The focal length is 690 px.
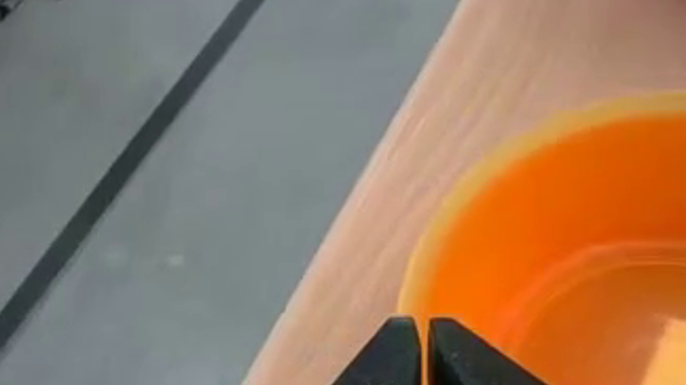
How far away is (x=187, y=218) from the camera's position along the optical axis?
1.62m

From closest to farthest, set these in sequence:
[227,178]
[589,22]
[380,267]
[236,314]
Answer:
1. [380,267]
2. [589,22]
3. [236,314]
4. [227,178]

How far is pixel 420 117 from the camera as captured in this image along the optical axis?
24.1 cm

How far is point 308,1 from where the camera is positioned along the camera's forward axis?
191.5 centimetres

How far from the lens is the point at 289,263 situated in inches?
58.40

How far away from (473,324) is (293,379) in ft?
0.20

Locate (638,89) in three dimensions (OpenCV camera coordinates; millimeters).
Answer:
(96, -33, 223)

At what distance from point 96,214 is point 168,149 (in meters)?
0.24

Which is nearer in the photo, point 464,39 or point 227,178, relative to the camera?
point 464,39

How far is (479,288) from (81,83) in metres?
1.99

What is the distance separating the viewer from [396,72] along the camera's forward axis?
66.44 inches

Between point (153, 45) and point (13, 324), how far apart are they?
85.3 centimetres

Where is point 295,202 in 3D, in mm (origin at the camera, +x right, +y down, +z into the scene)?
(-107, 23, 1564)

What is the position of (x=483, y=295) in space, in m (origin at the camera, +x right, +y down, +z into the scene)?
(0.035, 0.025, 0.167)

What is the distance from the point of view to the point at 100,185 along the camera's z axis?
1749 millimetres

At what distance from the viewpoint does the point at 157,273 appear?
1.56 meters

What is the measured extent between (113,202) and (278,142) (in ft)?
1.44

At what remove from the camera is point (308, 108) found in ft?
5.58

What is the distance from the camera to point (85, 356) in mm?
1495

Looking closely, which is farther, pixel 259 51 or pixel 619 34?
pixel 259 51

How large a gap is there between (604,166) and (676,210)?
0.94 inches

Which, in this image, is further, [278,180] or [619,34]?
[278,180]

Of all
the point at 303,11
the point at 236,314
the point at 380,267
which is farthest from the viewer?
the point at 303,11
